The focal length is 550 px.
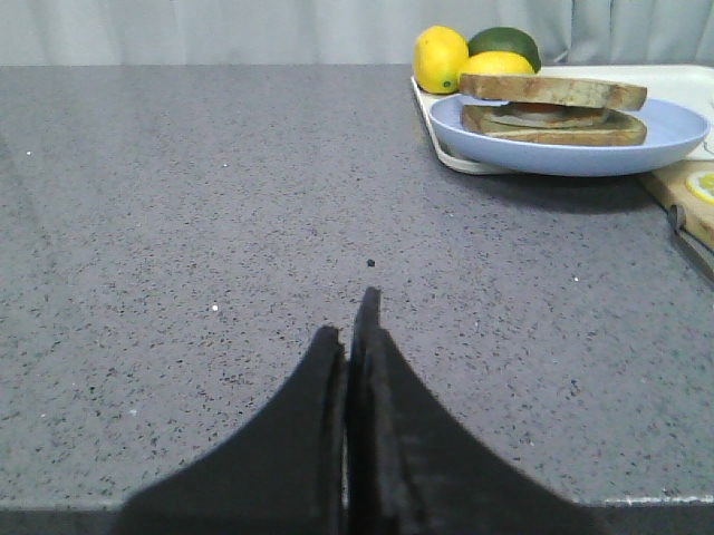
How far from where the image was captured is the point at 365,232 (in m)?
0.40

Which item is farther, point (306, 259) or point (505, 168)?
point (505, 168)

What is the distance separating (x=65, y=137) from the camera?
0.55 m

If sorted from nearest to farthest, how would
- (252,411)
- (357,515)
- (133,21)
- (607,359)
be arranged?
1. (357,515)
2. (252,411)
3. (607,359)
4. (133,21)

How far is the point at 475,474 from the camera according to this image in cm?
6.7

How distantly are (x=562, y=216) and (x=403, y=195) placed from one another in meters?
0.12

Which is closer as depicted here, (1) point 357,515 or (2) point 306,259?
(1) point 357,515

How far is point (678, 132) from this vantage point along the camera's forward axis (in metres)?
0.46

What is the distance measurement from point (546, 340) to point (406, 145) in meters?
0.28

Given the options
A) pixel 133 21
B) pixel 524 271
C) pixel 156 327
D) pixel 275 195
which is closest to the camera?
pixel 156 327

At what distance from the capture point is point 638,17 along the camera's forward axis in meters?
0.73

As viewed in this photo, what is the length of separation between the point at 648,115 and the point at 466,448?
0.52 meters

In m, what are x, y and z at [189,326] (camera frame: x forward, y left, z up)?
(0.314, 0.097, -0.048)

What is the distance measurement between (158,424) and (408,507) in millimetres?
226

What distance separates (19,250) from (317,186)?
0.725ft

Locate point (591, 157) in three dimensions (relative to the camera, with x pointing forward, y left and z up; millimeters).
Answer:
(379, -161, 59)

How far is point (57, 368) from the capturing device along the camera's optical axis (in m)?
0.29

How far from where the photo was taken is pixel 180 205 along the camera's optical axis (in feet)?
1.42

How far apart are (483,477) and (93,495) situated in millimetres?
217

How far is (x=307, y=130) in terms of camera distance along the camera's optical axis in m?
0.56

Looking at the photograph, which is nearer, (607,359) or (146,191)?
(607,359)

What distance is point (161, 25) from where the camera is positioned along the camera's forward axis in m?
0.72

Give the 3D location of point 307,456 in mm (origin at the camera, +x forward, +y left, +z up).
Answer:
(68, 6, -27)
